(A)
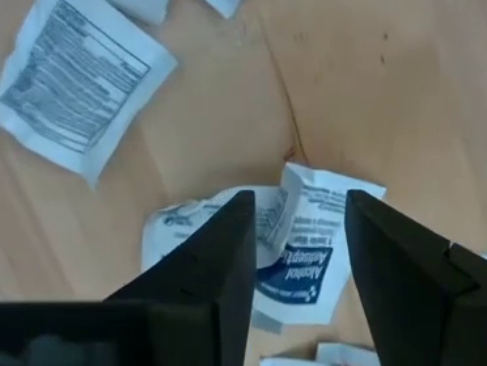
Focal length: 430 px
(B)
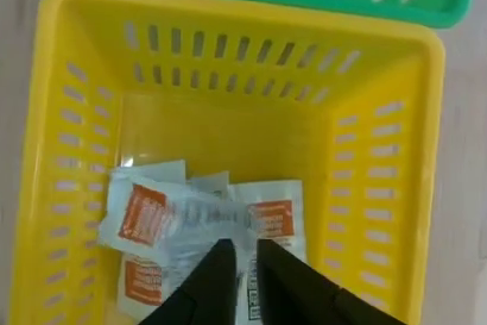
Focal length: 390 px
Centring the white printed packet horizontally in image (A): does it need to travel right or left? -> right
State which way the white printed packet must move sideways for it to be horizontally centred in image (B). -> right
